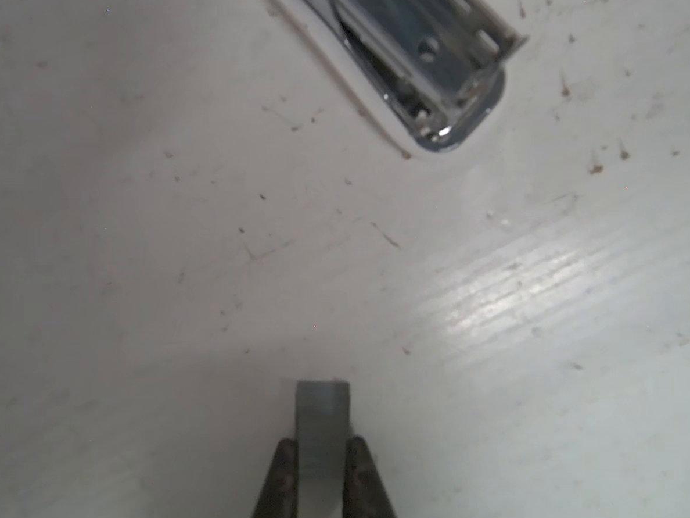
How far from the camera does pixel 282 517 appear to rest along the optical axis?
2.82 inches

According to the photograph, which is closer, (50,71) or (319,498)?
(50,71)

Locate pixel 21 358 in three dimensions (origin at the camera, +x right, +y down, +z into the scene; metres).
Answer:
(-0.080, 0.023, 0.093)

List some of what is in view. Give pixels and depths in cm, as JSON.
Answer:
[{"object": "single staple strip", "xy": [322, 407], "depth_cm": 9.8}, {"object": "table", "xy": [5, 256], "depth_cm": 8.9}]

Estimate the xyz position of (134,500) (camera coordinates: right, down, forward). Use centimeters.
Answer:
(-5.4, 5.8, 10.1)

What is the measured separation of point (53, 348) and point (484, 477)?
0.362 feet

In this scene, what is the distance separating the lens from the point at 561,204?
0.299 feet

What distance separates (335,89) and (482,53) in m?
0.031

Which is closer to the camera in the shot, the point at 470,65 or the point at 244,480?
the point at 470,65

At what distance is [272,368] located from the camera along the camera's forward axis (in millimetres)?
96

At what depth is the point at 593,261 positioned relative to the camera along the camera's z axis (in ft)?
0.308

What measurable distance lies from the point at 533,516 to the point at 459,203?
0.076 metres

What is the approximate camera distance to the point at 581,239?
0.304ft

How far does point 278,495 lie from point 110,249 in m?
0.063

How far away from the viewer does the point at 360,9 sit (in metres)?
0.067

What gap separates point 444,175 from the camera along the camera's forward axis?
0.292 feet

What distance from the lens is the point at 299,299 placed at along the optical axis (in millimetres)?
93
